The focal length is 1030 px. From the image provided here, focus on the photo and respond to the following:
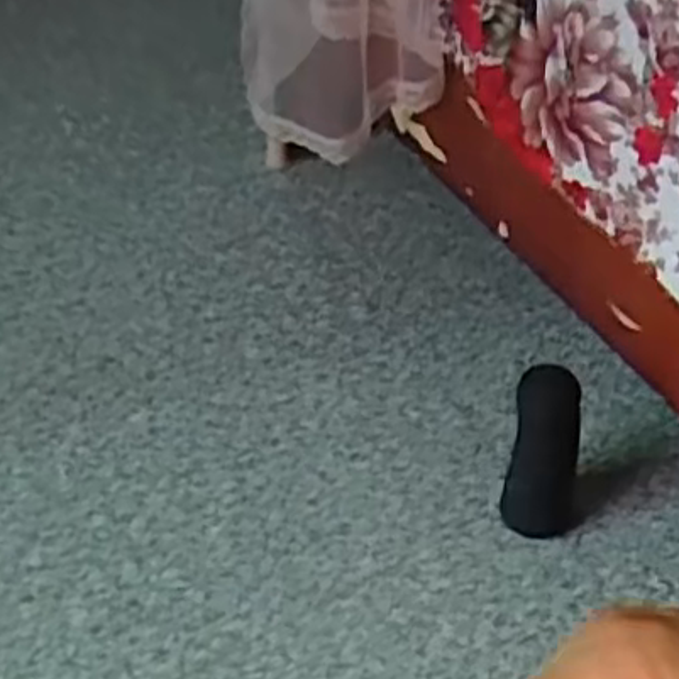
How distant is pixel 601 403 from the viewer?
3.366ft

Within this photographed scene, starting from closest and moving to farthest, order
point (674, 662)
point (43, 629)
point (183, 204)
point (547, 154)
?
point (674, 662) → point (547, 154) → point (43, 629) → point (183, 204)

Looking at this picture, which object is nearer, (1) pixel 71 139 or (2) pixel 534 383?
(2) pixel 534 383

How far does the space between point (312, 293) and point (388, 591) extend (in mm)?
380

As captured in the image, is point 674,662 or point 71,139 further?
point 71,139

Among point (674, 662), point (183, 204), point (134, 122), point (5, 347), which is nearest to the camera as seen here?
point (674, 662)

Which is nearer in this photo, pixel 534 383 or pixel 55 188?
pixel 534 383

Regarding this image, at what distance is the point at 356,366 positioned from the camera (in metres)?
1.07

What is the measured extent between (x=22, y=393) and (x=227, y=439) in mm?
223

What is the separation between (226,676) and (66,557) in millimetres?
191

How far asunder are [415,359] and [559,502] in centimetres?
23.6

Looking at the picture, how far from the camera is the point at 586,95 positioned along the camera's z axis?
29.31 inches

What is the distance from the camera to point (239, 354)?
43.02 inches

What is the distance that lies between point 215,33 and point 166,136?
225 mm

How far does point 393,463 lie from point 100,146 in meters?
0.62

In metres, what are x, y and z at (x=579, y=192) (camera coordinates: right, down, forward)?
(0.184, -0.112, 0.788)

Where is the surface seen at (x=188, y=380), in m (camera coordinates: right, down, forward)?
(-0.154, 0.042, 1.066)

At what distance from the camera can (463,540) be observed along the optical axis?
36.12 inches

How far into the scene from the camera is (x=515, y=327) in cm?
111.0

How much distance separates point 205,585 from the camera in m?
0.90

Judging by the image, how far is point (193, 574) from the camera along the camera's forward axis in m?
0.91

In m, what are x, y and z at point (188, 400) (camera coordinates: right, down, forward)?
(-0.152, 0.062, 1.048)

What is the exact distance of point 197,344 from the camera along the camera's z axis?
1.10 m
